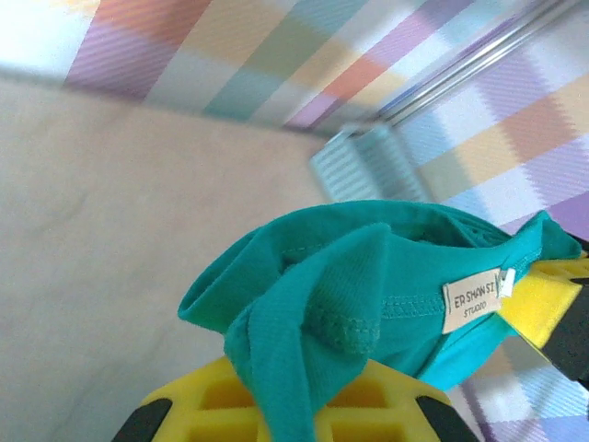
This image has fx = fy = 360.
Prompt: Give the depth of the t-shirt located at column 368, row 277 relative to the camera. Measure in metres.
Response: 0.069 m.

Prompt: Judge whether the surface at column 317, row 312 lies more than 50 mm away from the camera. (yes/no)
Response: Yes.

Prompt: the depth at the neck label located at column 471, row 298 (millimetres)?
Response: 122 mm.

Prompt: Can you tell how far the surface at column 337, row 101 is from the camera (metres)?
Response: 0.634 m.

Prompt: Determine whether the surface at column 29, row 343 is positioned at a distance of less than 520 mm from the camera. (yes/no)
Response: Yes.

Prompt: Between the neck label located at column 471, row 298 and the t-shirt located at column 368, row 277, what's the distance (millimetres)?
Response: 72 mm.

